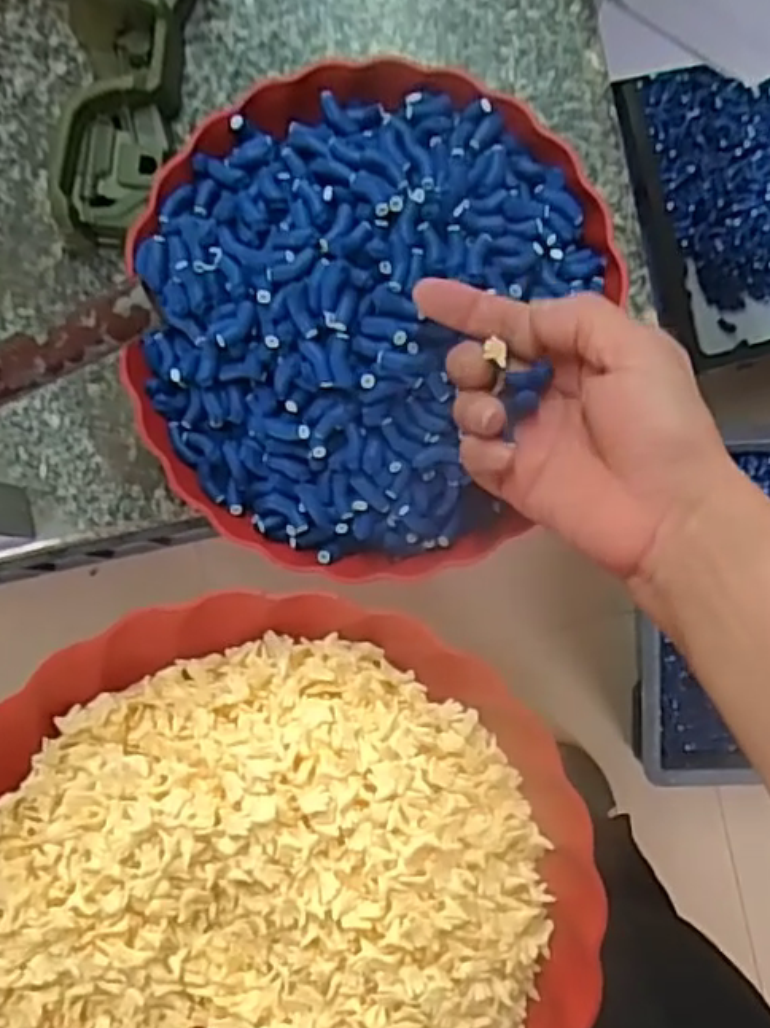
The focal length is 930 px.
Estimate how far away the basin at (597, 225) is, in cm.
46.0
